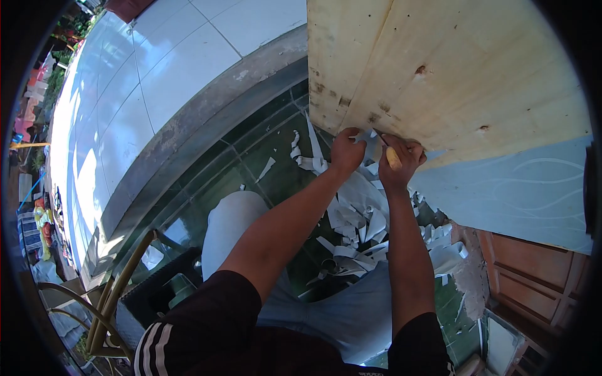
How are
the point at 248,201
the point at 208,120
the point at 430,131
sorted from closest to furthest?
the point at 430,131, the point at 248,201, the point at 208,120

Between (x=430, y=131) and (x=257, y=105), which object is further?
(x=257, y=105)

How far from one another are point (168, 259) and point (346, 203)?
35.31 inches

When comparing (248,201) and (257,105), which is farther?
(257,105)

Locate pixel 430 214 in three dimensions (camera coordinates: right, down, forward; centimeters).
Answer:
(56.7, 10.7, 71.3)

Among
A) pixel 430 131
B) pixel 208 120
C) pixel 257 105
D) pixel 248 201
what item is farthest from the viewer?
pixel 257 105

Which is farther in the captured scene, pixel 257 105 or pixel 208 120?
pixel 257 105

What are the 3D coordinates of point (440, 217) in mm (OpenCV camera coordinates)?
(626, 123, 711)

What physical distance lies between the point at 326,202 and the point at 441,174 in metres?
0.33

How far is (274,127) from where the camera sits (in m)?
0.73

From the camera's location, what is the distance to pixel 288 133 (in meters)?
0.72

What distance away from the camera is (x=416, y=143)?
0.37 m

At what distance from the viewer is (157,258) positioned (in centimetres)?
75.0

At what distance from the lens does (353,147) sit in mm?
428

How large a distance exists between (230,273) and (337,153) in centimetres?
32.5

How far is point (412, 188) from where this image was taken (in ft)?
2.20

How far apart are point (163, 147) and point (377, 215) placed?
0.80 metres

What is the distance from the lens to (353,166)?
42.3 cm

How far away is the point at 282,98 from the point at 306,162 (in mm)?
257

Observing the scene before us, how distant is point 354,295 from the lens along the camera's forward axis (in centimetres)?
42.1

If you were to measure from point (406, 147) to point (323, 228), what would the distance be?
0.44m

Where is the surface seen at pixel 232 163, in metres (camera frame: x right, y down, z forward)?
(-0.286, -0.110, 0.753)

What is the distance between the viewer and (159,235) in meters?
0.76
